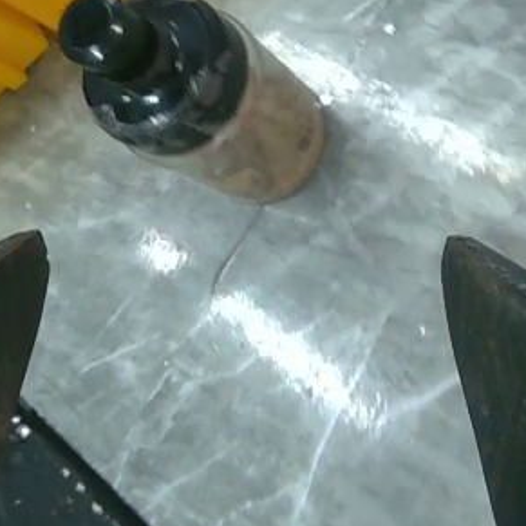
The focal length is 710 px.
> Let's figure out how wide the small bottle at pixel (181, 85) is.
I'd say 0.06 metres.
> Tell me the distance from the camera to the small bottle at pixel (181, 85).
Around 0.23 metres.
